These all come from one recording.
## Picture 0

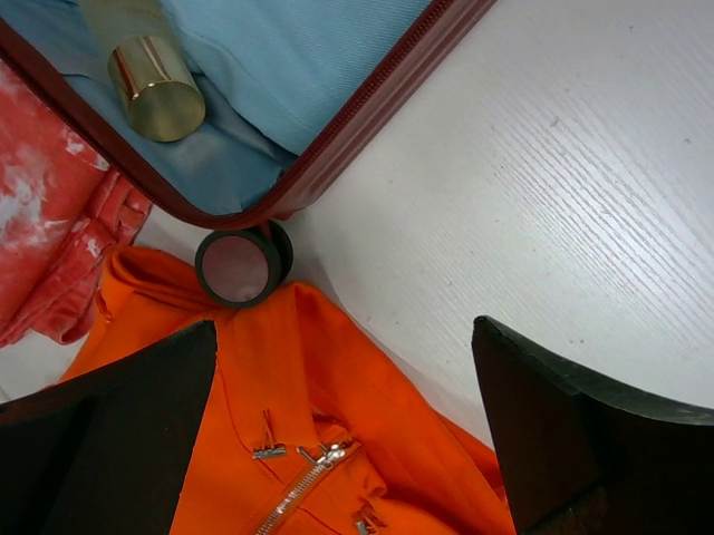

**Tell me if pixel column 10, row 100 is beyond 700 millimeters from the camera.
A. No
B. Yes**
A.

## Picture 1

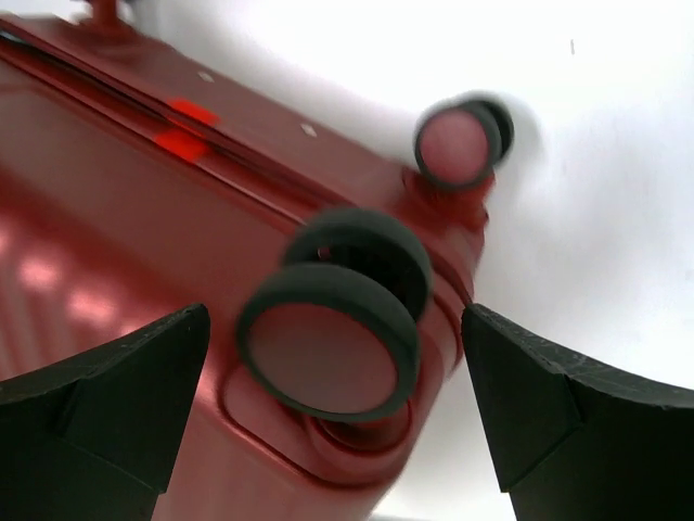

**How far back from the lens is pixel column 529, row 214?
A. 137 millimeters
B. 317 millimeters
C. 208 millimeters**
B.

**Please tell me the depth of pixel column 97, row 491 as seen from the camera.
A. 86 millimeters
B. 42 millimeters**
A.

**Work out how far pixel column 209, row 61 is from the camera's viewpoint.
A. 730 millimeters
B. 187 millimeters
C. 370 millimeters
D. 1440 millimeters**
C.

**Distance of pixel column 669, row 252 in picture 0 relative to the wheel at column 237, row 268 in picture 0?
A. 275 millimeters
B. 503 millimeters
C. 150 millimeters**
A.

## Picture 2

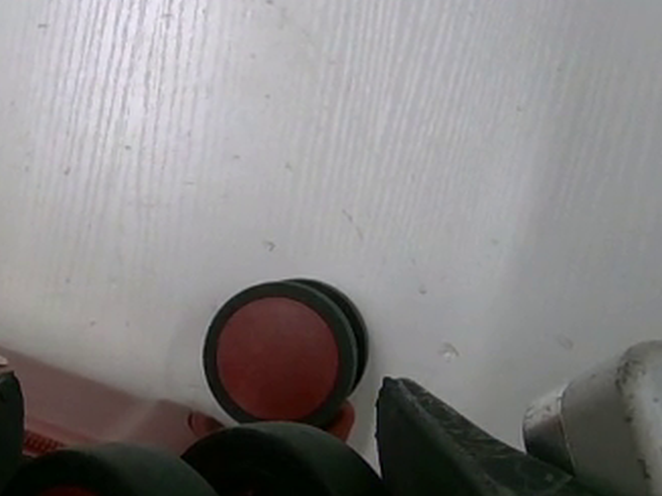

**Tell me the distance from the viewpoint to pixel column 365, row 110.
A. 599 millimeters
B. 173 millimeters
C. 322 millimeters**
C.

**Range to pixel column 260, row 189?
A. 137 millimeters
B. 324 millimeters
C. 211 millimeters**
B.

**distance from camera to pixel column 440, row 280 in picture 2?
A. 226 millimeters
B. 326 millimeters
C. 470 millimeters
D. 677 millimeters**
B.

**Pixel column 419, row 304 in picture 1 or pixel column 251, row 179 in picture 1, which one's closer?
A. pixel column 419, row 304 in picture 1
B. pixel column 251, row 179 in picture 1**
A.

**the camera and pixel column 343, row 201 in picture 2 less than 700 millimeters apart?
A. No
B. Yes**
B.

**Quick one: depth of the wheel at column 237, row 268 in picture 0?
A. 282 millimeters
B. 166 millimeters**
A.

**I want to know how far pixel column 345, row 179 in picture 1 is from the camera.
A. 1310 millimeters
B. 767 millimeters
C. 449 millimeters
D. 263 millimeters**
D.

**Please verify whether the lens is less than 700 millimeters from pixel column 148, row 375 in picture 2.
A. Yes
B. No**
A.

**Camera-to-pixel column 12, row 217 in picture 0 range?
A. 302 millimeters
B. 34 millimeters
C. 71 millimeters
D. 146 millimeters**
A.

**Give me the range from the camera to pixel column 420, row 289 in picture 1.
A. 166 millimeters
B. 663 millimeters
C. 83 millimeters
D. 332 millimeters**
A.

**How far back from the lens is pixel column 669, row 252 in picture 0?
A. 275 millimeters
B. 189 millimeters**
A.

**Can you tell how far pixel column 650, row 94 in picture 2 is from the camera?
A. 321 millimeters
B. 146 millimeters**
A.

